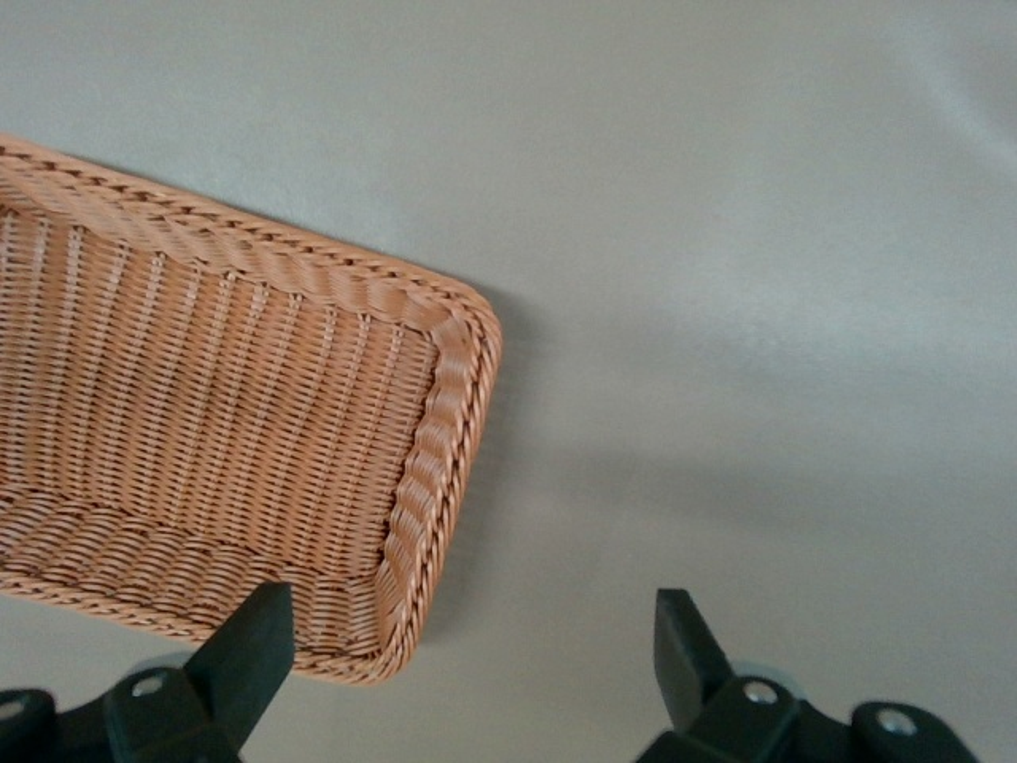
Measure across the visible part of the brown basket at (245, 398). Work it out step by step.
Physical span ≈ 24.7 cm
Edges: (147, 629), (258, 217)
Apparent span = √((258 − 147)² + (629 − 217)²) = 427 px
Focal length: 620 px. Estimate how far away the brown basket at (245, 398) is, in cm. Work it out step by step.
Depth = focal length × physical span / apparent span = 620 × 24.7 / 427 = 35.9 cm
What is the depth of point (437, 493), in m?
0.34
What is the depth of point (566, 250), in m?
0.38
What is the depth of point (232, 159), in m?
0.37
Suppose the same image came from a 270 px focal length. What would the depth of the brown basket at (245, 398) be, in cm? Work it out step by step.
Depth = focal length × physical span / apparent span = 270 × 24.7 / 427 = 15.6 cm
